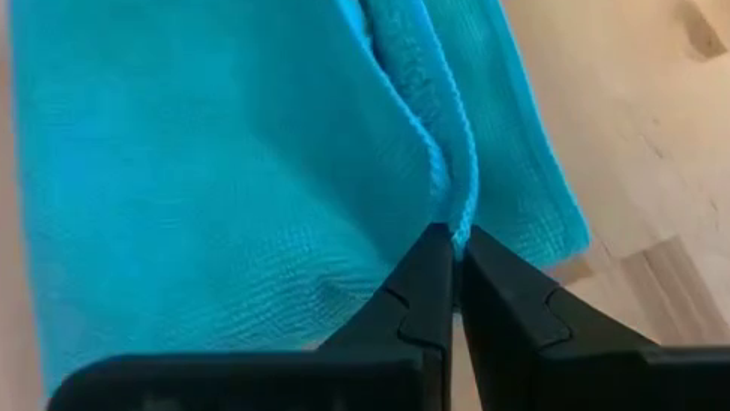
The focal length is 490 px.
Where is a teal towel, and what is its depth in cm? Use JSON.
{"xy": [252, 140], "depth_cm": 14.3}
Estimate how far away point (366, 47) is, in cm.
13.8
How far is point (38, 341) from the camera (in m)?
0.132
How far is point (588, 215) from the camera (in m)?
0.141
